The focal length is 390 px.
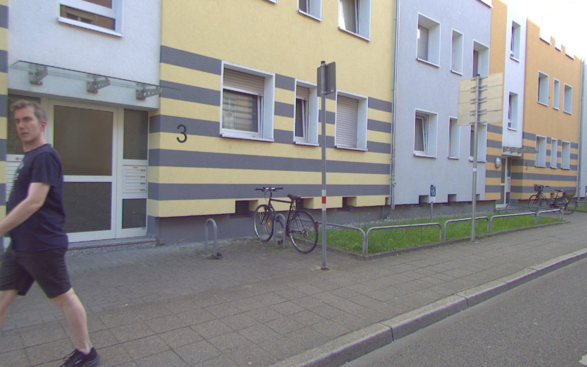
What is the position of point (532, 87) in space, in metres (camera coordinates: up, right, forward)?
(3.98, 10.25, 17.05)

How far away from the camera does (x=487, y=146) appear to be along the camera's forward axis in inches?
578

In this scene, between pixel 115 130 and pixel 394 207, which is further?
pixel 394 207

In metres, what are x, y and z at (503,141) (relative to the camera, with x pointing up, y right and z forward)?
(1.56, 8.10, 15.35)

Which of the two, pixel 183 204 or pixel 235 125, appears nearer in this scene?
pixel 183 204

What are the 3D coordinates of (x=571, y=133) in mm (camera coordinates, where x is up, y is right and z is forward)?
(2453, 14149, 20328)

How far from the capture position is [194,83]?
6.83 meters

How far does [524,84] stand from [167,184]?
52.6 ft

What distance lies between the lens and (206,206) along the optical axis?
711cm

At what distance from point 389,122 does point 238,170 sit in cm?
519

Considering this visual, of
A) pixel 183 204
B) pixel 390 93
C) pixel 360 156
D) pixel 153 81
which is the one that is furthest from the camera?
pixel 390 93

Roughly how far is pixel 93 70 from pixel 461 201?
481 inches

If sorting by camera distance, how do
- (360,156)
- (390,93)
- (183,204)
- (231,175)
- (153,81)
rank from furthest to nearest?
(390,93) → (360,156) → (231,175) → (183,204) → (153,81)

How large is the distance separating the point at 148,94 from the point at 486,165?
12.6m

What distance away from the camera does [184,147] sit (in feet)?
22.2

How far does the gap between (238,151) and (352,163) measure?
3443mm

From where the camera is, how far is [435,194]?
11.6m

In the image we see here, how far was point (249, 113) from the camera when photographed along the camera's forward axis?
27.2ft

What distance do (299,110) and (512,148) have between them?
34.7ft

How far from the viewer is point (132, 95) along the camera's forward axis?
20.2ft

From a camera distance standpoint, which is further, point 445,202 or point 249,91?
point 445,202

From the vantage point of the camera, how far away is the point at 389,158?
11.0 m

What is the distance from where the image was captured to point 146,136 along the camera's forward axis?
6736 millimetres
